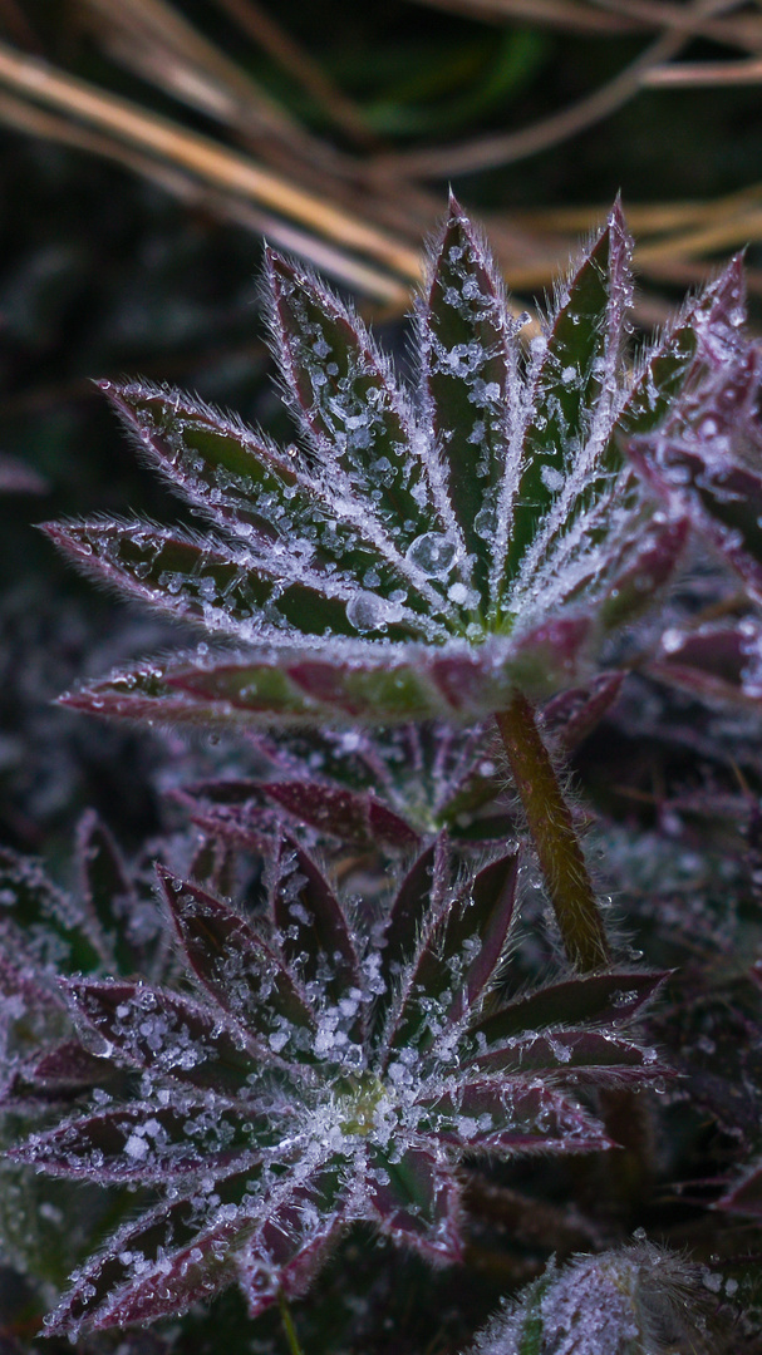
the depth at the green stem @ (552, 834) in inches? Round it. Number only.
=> 4
